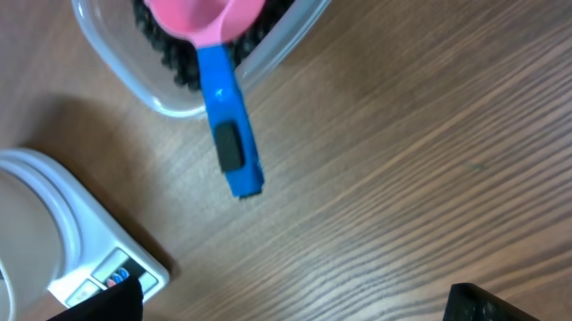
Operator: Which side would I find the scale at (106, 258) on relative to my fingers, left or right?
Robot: Left
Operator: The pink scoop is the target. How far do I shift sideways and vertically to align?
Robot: 2.0 inches to the left and 3.0 inches up
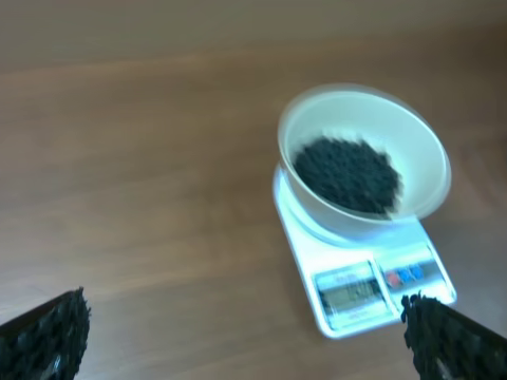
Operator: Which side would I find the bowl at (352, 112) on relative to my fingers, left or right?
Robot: Right
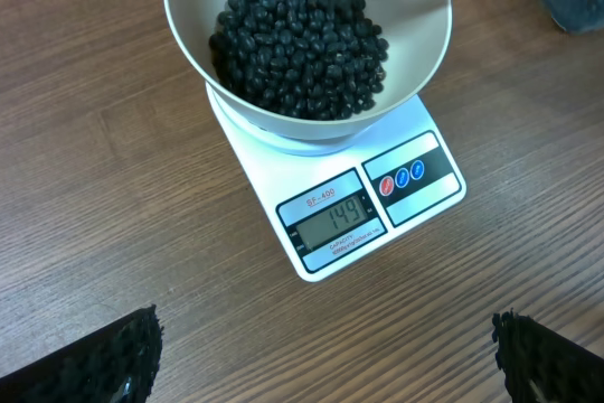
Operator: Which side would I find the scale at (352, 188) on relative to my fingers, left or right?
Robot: Right
